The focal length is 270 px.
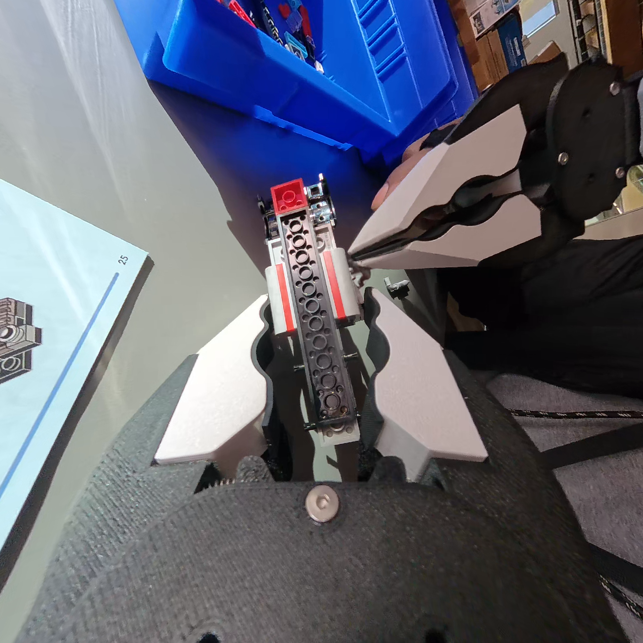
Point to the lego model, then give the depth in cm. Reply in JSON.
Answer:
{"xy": [313, 313], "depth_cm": 11.3}

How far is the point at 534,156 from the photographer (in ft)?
0.46

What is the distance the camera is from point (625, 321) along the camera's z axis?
239 millimetres

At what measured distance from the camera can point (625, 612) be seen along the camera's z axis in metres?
0.16

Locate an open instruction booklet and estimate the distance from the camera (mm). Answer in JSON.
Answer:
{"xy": [52, 313], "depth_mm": 88}

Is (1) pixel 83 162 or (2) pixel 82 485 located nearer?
(2) pixel 82 485

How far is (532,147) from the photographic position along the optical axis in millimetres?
138

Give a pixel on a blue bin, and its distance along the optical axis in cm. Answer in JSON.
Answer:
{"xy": [278, 87], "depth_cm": 14.2}

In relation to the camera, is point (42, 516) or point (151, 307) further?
point (151, 307)

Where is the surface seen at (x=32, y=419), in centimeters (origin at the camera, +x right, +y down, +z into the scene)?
(-8.5, 2.9, 8.0)

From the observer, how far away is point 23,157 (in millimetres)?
92

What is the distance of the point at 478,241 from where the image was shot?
5.37 inches

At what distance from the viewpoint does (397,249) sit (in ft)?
0.42

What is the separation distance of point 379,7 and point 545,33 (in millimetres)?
6598

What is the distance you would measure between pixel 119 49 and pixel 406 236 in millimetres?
161

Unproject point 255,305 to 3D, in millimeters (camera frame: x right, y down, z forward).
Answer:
(-29, -7, 118)

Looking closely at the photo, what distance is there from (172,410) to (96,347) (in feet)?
0.15

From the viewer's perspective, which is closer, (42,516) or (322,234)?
(42,516)

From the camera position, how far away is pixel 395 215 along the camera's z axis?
0.12m

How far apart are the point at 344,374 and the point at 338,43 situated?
30.9 cm
